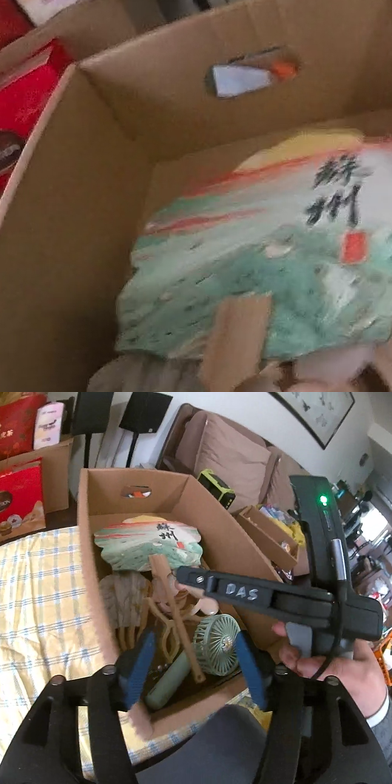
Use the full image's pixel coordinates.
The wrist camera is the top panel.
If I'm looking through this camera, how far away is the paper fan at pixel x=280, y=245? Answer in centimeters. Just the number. 22.5
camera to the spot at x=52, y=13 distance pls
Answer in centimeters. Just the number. 63.8
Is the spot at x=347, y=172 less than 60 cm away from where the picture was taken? Yes.
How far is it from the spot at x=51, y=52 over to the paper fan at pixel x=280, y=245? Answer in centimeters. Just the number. 48.0
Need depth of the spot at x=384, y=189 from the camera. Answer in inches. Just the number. 9.0
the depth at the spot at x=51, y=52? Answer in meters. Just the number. 0.578
